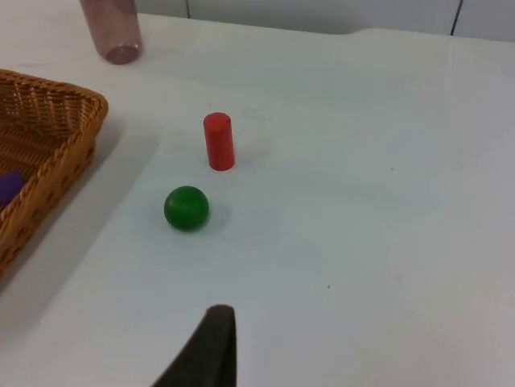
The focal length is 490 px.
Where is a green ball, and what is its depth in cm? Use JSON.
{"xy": [187, 205], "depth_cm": 47.1}
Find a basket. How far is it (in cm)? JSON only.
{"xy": [51, 120], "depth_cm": 57.5}
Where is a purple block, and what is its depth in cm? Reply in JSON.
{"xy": [17, 185], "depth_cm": 49.9}
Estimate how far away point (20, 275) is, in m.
0.467
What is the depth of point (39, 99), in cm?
56.5
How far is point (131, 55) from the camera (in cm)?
68.4
